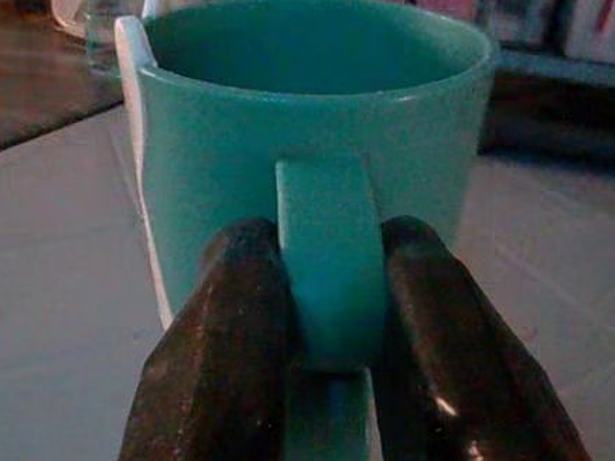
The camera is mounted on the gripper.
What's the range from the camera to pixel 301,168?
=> 0.091 meters
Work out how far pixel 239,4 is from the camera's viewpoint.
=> 0.162 meters
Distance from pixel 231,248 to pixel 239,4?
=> 0.107 meters
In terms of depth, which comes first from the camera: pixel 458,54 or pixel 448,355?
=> Pixel 448,355
